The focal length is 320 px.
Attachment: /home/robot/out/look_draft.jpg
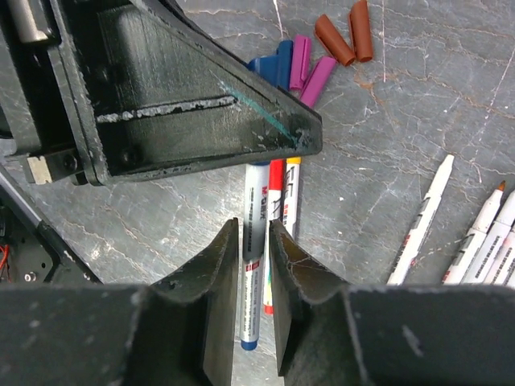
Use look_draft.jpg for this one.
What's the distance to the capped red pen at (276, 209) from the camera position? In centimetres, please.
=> It's about 25 centimetres away.
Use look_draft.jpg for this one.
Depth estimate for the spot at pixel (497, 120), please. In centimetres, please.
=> Maybe 21 centimetres.
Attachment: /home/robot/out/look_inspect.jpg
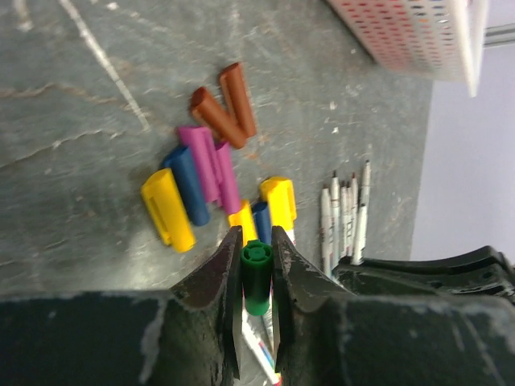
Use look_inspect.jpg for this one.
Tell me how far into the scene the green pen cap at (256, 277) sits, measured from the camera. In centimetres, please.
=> About 11 centimetres from the camera.
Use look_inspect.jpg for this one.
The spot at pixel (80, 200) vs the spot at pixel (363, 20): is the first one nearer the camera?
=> Yes.
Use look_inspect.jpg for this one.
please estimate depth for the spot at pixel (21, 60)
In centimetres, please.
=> It's roughly 10 centimetres from the lens.
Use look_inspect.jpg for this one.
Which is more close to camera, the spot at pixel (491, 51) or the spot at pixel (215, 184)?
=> The nearer one is the spot at pixel (215, 184).
